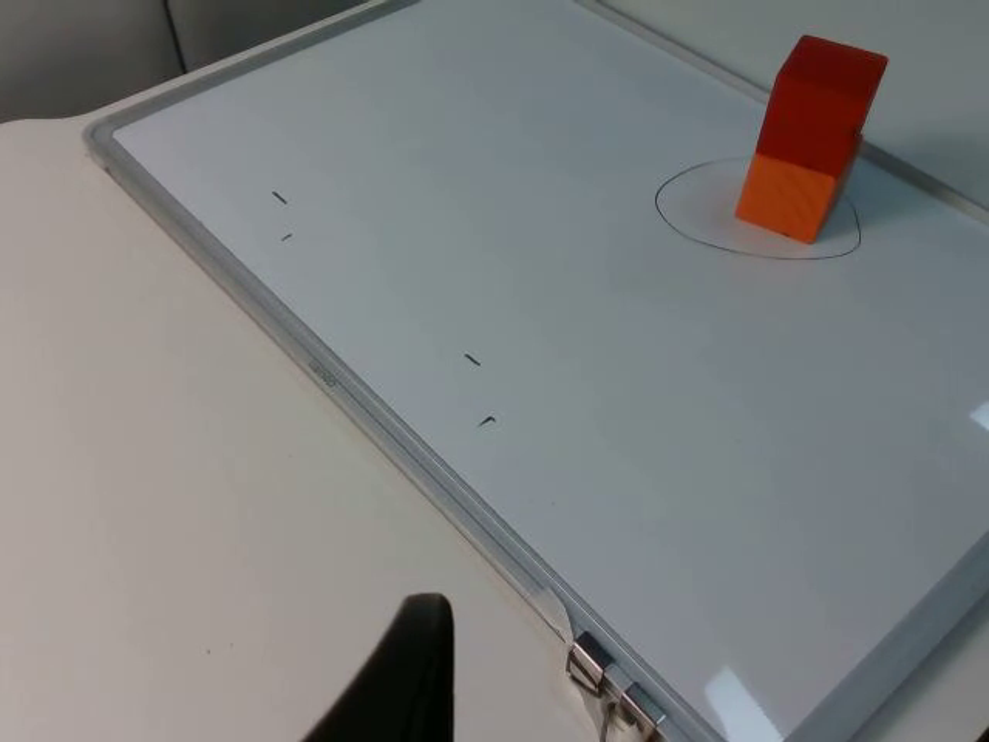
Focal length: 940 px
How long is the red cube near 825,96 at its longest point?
4.3 inches
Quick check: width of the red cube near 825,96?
2.0 inches
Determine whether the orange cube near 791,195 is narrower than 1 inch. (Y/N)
N
